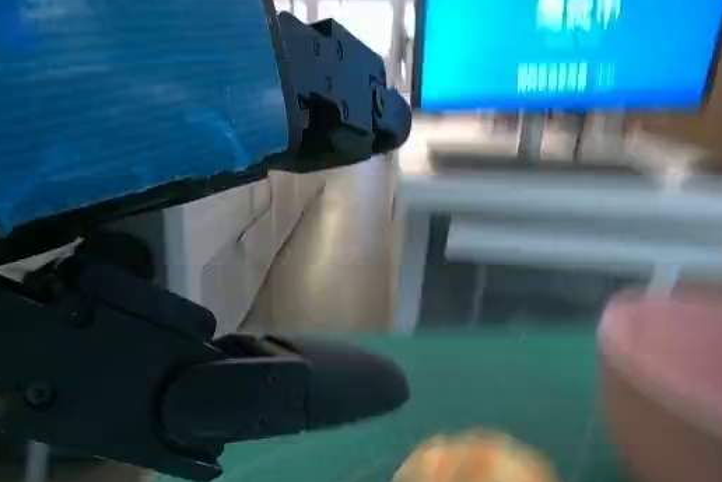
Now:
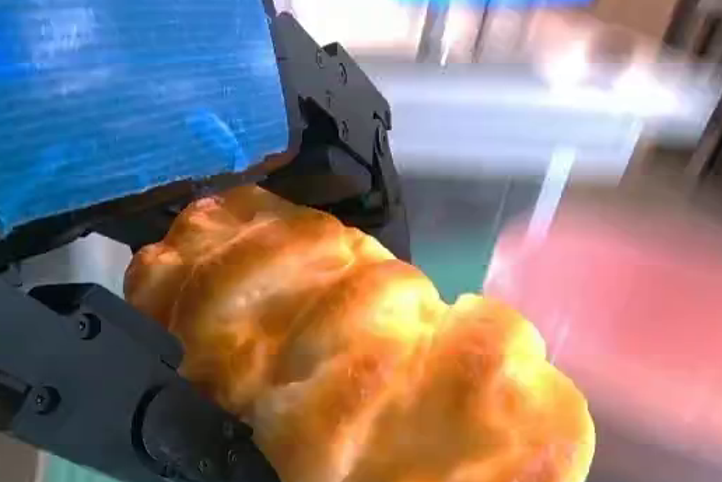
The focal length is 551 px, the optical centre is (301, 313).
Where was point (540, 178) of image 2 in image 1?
[648, 274]
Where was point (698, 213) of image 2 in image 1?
out of view
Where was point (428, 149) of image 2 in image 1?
[526, 245]
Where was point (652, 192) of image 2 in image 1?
out of view
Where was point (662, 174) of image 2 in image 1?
out of view
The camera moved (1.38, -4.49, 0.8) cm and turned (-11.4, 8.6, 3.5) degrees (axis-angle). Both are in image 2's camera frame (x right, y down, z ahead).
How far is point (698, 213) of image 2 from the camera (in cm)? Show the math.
Same point in image 1: out of view, so can't triangulate
Depth ≈ 198.0 cm
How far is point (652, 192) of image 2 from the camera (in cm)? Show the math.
Same point in image 1: out of view, so can't triangulate
Depth ≈ 208.5 cm
